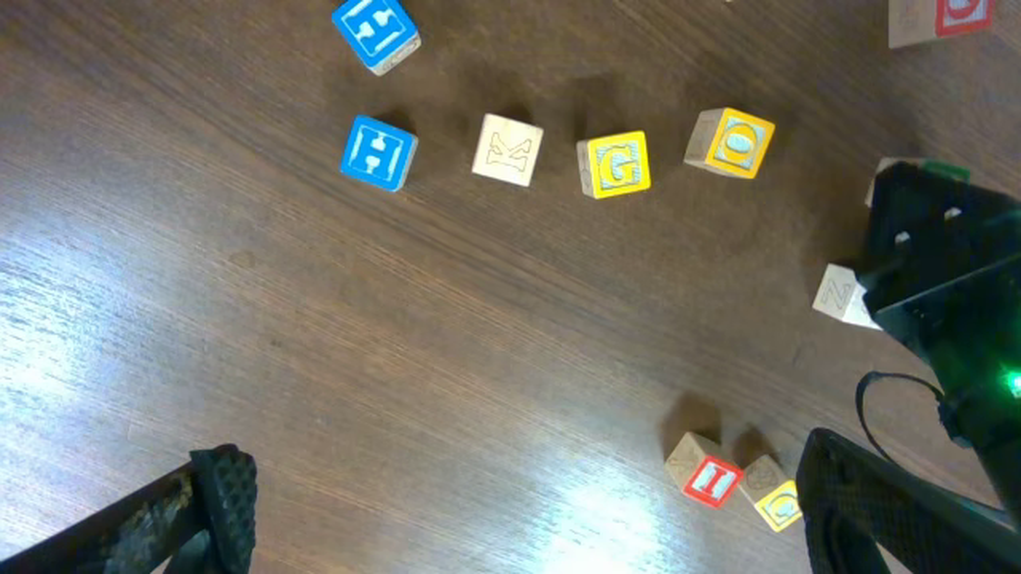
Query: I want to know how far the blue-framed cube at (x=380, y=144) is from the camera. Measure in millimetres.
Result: 259
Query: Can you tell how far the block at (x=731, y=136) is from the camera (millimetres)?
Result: 271
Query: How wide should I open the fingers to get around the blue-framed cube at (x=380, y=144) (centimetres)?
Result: 3
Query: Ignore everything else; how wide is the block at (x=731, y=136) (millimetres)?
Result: 40
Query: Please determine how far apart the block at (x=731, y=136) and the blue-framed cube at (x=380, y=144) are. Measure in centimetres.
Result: 18
